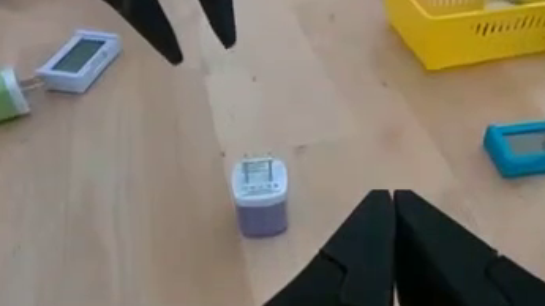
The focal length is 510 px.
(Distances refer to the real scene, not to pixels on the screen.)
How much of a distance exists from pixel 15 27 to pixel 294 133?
0.287m

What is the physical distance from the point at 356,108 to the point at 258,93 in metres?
0.075

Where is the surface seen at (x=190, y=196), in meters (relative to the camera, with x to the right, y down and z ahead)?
(-0.048, 0.026, 0.323)

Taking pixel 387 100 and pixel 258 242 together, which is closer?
pixel 258 242

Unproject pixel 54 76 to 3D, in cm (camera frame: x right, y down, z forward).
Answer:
(-15.7, -5.7, 39.5)

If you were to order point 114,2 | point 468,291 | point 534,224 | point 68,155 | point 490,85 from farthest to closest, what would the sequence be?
point 490,85
point 68,155
point 534,224
point 114,2
point 468,291

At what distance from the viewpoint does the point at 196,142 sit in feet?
1.169

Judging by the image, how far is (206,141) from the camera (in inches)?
14.06

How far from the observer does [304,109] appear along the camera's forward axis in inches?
14.75

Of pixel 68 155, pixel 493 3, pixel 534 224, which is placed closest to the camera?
pixel 534 224

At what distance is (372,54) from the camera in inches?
16.65

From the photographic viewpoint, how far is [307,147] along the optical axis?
1.139ft

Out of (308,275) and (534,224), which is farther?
(534,224)

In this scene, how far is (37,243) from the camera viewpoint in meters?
0.305

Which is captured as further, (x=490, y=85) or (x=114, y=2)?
(x=490, y=85)

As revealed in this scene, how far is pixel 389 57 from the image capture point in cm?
41.8

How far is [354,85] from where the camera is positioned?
392mm

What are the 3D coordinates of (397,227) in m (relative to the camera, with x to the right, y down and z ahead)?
(0.021, 0.013, 0.085)

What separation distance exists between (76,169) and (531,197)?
0.287m

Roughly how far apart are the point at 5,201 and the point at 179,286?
128 mm

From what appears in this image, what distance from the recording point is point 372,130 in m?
0.355

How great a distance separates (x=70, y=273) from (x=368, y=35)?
297mm
